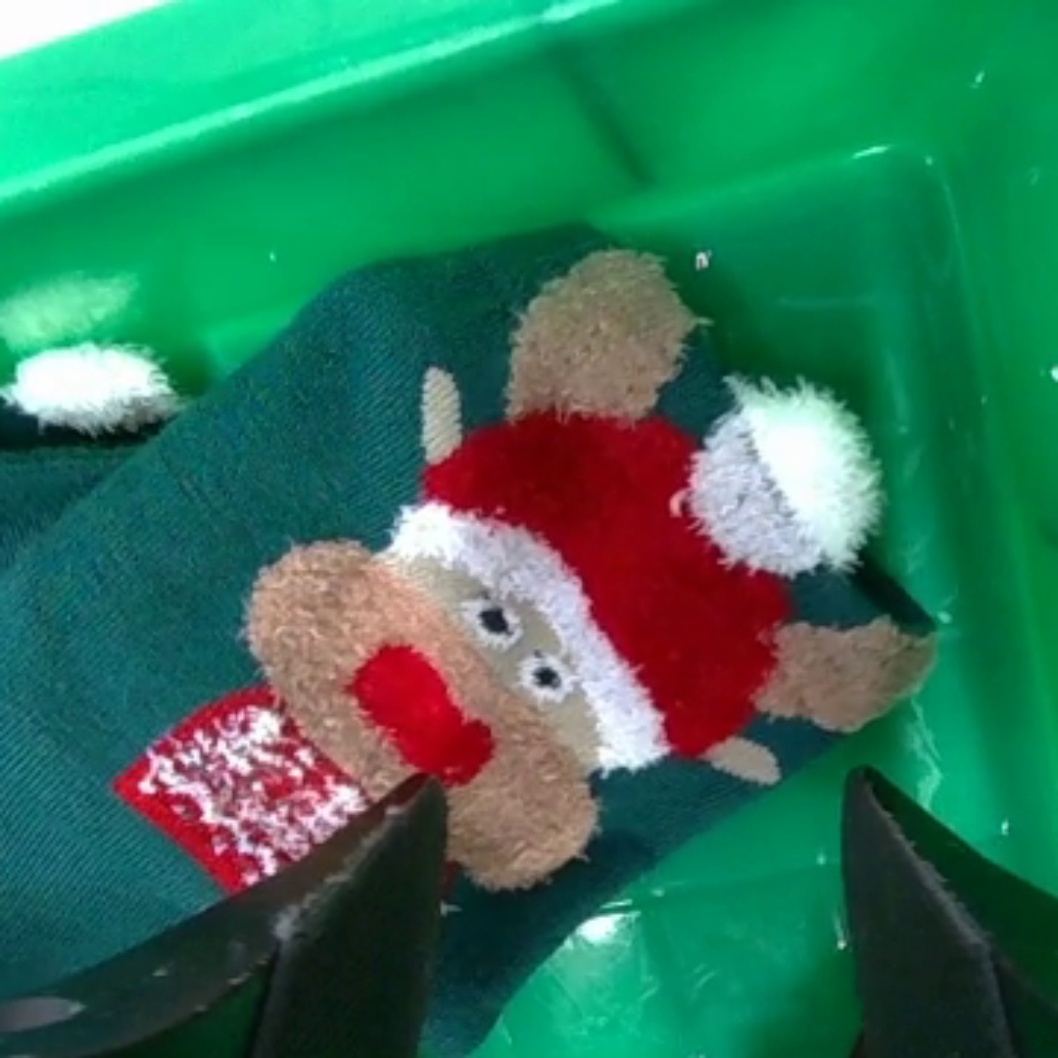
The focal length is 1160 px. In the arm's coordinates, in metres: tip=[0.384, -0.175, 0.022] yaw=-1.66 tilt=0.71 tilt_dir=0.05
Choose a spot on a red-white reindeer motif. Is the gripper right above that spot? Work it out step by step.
Red-white reindeer motif: at (277, 618)
Spot straight below the gripper: (633, 794)
Offset right in the image ≈ -0.040 m
Offset up in the image ≈ 0.025 m
Image right, in the arm's axes = (cos(yaw), sin(yaw)) = (cos(-1.66), sin(-1.66)) = (-0.089, -0.996)
Image up, in the arm's axes = (-sin(yaw), cos(yaw)) = (0.996, -0.089)
Move = offset right · image right + offset up · image up = -0.040 · (-0.089, -0.996) + 0.025 · (0.996, -0.089) = (0.028, 0.038) m
Goal = tip + move = (0.384, -0.175) + (0.028, 0.038) = (0.412, -0.137) m
Length of the move = √(0.028² + 0.038²) = 0.047 m
Lined up (within 0.02 m)? 0.047 ≥ 0.02, so no
